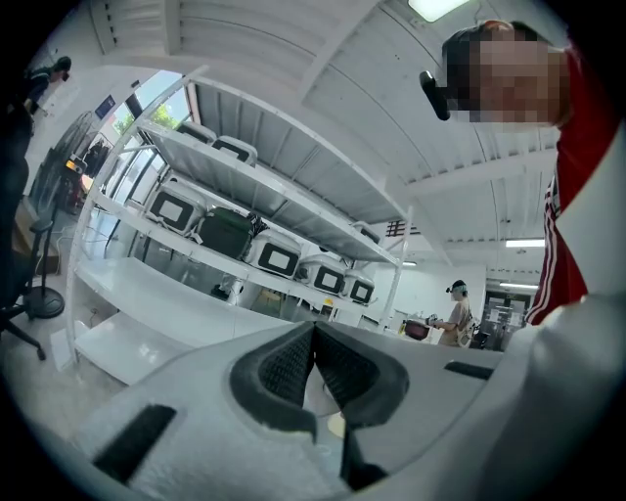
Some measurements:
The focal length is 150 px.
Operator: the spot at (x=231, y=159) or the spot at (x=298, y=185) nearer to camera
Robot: spot at (x=231, y=159)
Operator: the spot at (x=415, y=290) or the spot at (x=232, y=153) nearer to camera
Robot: spot at (x=232, y=153)
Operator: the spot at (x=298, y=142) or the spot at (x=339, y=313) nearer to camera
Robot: spot at (x=298, y=142)
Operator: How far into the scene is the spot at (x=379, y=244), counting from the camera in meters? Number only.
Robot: 1.32
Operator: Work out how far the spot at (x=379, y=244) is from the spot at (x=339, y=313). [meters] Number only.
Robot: 0.83
